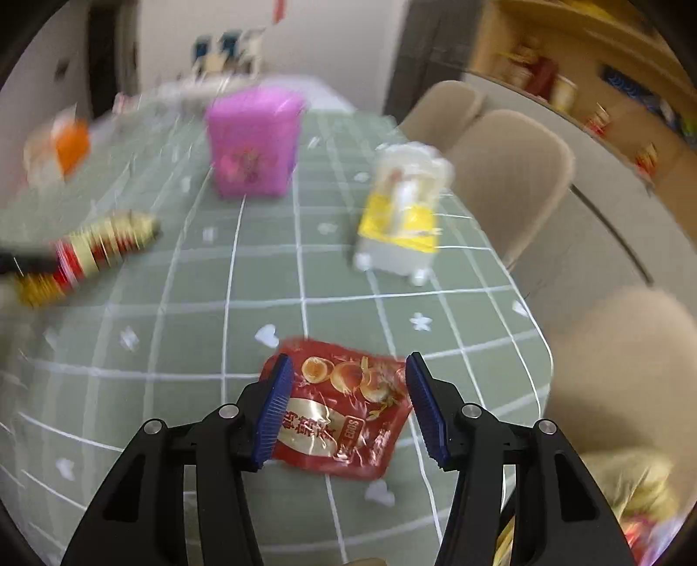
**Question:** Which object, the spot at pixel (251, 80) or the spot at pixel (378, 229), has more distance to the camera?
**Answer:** The spot at pixel (251, 80).

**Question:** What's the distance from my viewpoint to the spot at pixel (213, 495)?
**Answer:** 4.2 centimetres.

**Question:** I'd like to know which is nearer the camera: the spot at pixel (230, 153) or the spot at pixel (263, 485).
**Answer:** The spot at pixel (263, 485).

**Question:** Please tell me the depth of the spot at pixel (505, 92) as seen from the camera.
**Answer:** 67.8 centimetres.

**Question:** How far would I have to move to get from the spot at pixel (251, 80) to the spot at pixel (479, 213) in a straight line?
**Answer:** 68.9 centimetres.

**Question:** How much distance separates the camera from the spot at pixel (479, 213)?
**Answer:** 69.0 centimetres.

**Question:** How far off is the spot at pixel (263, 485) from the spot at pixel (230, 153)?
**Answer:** 23.2 centimetres.

